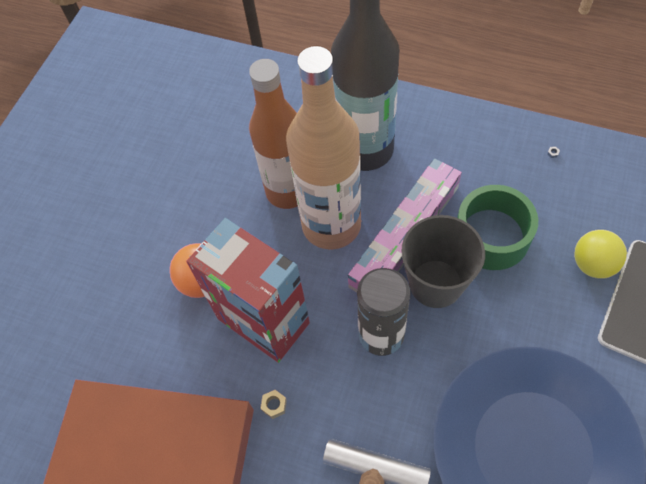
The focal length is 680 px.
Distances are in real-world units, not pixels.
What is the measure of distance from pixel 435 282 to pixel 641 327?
236mm

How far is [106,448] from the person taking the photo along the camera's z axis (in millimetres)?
720

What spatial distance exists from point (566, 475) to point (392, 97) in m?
0.455

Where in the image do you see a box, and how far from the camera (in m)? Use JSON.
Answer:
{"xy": [408, 212], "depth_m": 0.830}

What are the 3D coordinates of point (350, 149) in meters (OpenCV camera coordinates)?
(0.028, -0.093, 0.692)

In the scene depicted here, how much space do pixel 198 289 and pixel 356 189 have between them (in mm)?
217

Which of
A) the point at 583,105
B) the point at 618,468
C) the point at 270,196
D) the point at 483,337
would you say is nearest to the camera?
the point at 618,468

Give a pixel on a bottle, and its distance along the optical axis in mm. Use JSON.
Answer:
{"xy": [325, 157], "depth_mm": 683}

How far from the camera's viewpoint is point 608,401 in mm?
732

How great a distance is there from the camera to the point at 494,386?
75.6cm

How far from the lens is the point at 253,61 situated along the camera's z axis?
1.004 meters

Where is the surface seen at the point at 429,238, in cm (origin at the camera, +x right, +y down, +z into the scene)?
(12.4, -0.4, 79.6)

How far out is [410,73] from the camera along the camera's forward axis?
180.7cm

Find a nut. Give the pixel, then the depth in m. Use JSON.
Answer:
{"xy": [268, 398], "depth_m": 0.764}

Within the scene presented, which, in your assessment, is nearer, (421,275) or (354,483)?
(354,483)

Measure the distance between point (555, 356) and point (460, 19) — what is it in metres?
1.355

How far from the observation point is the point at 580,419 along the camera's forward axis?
739mm

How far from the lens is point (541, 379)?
756 mm

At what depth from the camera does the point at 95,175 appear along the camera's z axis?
928 millimetres

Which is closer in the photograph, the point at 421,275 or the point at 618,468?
the point at 618,468
